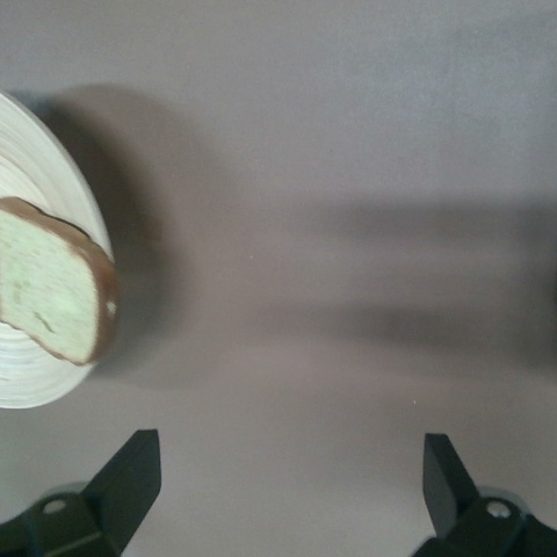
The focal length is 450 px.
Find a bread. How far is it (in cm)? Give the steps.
Position in the image: (58, 284)
Endpoints: (52, 217), (61, 358)
Span in the image = sqrt((61 - 52)^2 + (358 - 217)^2) = 141 px
True span: about 12.0 cm
Depth = focal length * true span / span in the image = 450 * 12.0 / 141 = 38.3 cm
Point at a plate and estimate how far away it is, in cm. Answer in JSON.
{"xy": [6, 153], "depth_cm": 39.2}
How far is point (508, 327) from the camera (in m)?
0.375
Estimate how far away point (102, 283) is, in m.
0.347
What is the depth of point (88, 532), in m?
0.098
